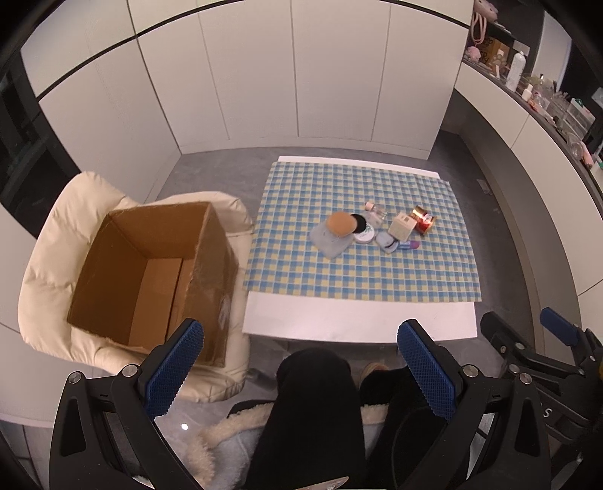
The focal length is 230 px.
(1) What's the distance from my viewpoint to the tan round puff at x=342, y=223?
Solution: around 50.9 centimeters
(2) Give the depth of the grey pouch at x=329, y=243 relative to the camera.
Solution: around 51.2 centimeters
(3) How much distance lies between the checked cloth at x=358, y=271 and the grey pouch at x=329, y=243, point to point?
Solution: around 9.0 centimeters
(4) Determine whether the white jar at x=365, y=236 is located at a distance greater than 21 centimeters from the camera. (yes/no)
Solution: yes
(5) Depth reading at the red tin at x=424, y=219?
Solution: around 50.4 centimeters
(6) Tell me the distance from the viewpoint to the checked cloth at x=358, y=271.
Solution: around 50.0 centimeters
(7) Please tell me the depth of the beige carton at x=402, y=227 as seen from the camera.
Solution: around 49.5 centimeters
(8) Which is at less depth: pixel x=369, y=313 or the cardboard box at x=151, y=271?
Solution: pixel x=369, y=313
